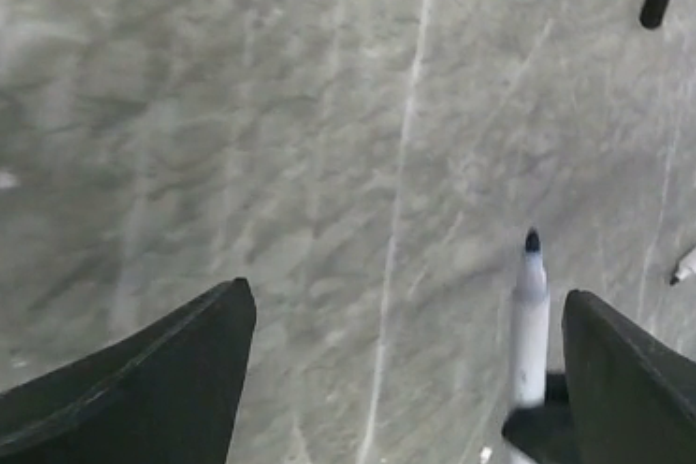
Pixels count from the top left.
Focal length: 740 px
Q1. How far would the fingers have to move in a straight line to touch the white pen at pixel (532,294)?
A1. 34 millimetres.

